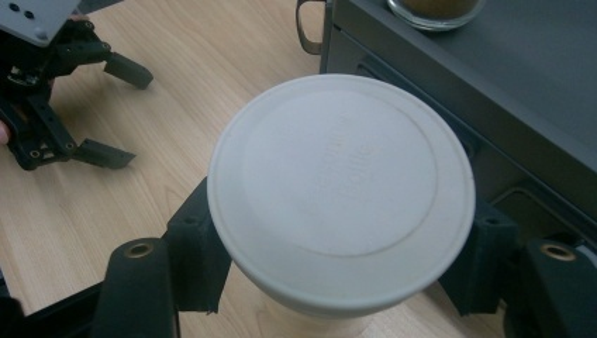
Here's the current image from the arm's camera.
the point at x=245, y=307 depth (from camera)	21 centimeters.
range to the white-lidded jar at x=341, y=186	7 centimeters.
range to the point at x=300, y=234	7 centimeters.
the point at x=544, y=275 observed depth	6 centimeters.
